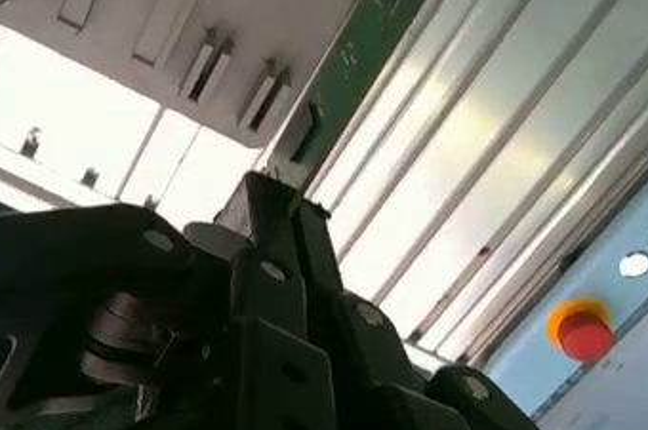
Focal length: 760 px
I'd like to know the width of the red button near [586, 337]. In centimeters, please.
3.0 centimeters
